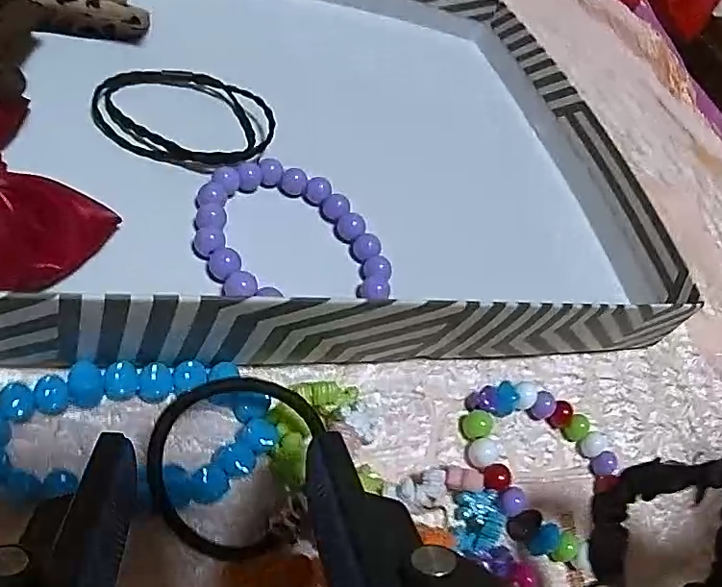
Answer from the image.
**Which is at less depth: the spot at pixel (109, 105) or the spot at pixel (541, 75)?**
the spot at pixel (109, 105)

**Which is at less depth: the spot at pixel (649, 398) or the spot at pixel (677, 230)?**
the spot at pixel (649, 398)

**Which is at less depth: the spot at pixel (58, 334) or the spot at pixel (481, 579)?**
the spot at pixel (481, 579)

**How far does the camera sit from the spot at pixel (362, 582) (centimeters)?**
8 cm

